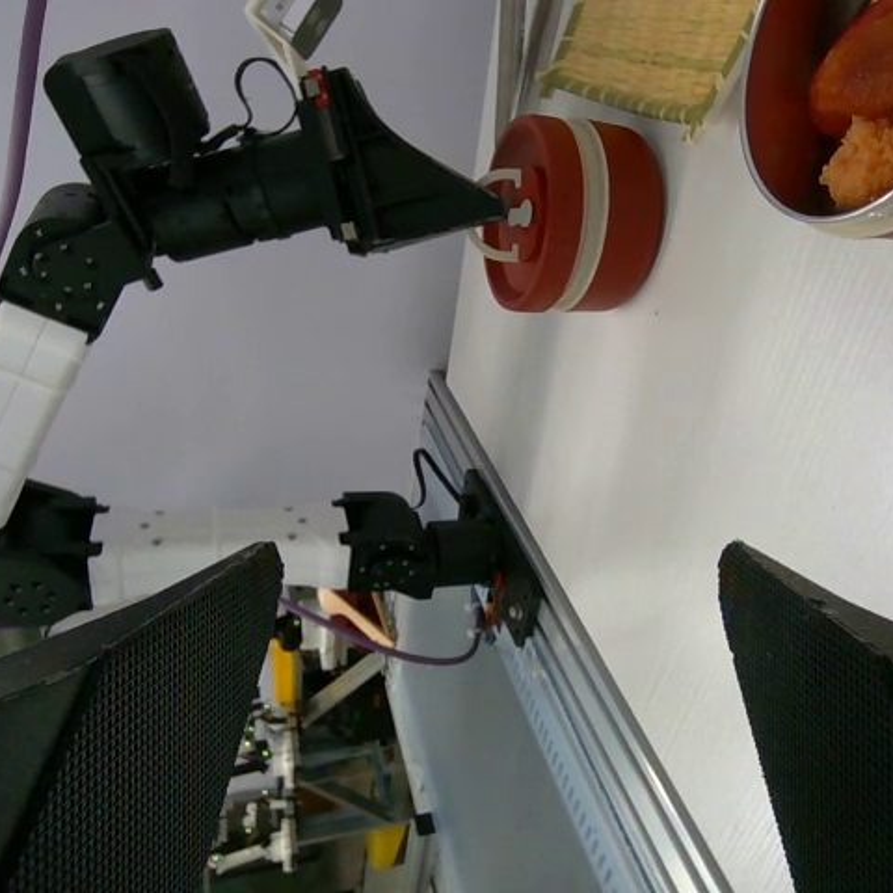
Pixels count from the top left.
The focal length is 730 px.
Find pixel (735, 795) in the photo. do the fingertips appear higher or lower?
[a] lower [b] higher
b
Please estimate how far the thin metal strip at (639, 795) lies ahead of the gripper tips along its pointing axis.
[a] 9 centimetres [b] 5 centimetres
b
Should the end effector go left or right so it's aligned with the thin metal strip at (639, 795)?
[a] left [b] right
b
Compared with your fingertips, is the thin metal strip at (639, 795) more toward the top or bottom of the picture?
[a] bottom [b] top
a
